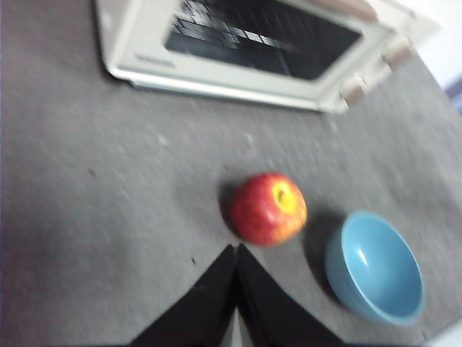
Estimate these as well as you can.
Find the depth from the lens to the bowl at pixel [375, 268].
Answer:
Around 42 cm.
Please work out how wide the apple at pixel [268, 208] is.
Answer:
Around 8 cm.
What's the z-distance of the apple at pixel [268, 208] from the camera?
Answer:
Around 31 cm.
